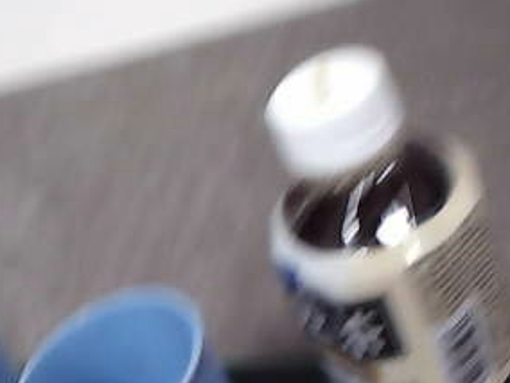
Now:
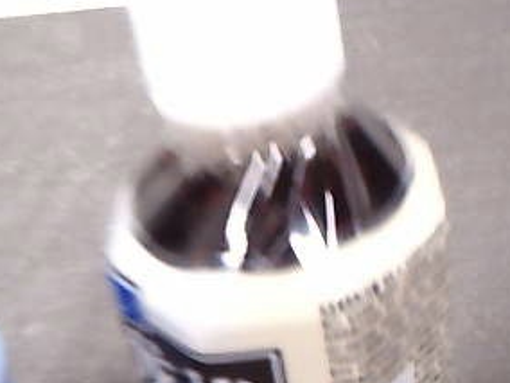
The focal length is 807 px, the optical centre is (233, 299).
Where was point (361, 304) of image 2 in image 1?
[436, 257]
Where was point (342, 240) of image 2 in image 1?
[418, 221]
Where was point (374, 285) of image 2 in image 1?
[442, 244]
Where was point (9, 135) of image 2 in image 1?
[149, 154]
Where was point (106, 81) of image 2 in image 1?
[221, 95]
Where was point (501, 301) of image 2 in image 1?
out of view
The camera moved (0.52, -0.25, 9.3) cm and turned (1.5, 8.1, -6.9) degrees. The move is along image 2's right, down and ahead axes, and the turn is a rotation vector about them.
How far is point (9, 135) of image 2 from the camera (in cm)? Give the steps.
In image 1: (149, 154)
Lens distortion: small
Corrected for the turn = (149, 154) rotated by (-1.5, -8.1, 6.9) degrees = (49, 156)
Shift in x = 49 - 9 = 40 px
Pixels from centre = 49 - 233 = -184 px
Depth = (focal length * move right - pixels from centre * move ahead) / shift = (807 * 0.52 - (-184) * 9.3) / 40 = (419.64 - (-1711.2)) / 40 = 2130.84 / 40 = 53.3 cm
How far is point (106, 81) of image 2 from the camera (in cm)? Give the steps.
In image 1: (221, 95)
Lens distortion: small
Corrected for the turn = (221, 95) rotated by (-1.5, -8.1, 6.9) degrees = (130, 109)
Shift in y = 109 - 81 = 28 px
Pixels from centre = 109 - 299 = -190 px
Depth = (focal length * move down - pixels from centre * move ahead) / shift = (807 * (-0.25) - (-190) * 9.3) / 28 = (-201.75 - (-1767)) / 28 = 1565.25 / 28 = 55.9 cm
